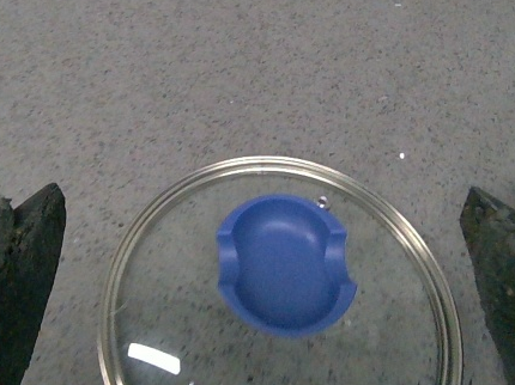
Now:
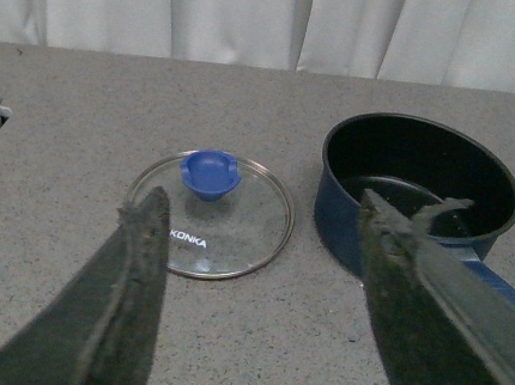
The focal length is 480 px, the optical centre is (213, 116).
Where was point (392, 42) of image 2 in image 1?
out of view
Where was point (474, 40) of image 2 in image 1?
out of view
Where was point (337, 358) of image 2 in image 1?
out of view
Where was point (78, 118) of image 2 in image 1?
[60, 68]
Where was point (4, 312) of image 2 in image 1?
out of view
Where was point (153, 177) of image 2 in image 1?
[173, 211]
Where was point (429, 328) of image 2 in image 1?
on the gripper
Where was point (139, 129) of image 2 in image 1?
[160, 96]
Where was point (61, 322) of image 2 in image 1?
on the gripper
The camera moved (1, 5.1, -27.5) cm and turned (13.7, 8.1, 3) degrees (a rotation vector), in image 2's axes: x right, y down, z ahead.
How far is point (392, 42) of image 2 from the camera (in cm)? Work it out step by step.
Match in image 1: out of view, so can't triangulate
Depth by eye ≈ 70.0 cm
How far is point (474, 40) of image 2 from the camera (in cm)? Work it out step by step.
Match in image 1: out of view, so can't triangulate
Depth by eye ≈ 69.2 cm
